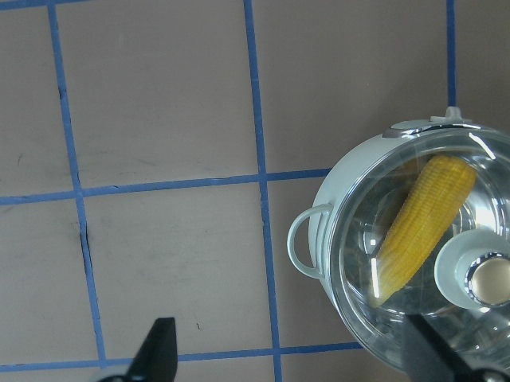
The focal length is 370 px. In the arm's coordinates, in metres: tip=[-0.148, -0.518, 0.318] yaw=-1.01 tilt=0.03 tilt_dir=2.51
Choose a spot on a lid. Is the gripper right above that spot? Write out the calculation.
Lid: pixel (438, 190)
Going straight down, the gripper lands at: (273, 207)
Error right in the image ≈ 0.167 m
Error up in the image ≈ 0.031 m
Image right, in the arm's axes = (cos(yaw), sin(yaw)) = (cos(-1.01), sin(-1.01)) = (0.532, -0.847)
Image up, in the arm's axes = (-sin(yaw), cos(yaw)) = (0.847, 0.532)
Move = error right · image right + error up · image up = 0.167 · (0.532, -0.847) + 0.031 · (0.847, 0.532) = (0.115, -0.125) m
Target = tip + move = (-0.148, -0.518) + (0.115, -0.125) = (-0.033, -0.643) m
Distance to move = √(0.115² + (-0.125)²) = 0.170 m
Lined up (within 0.02 m)? 0.170 ≥ 0.02, so no
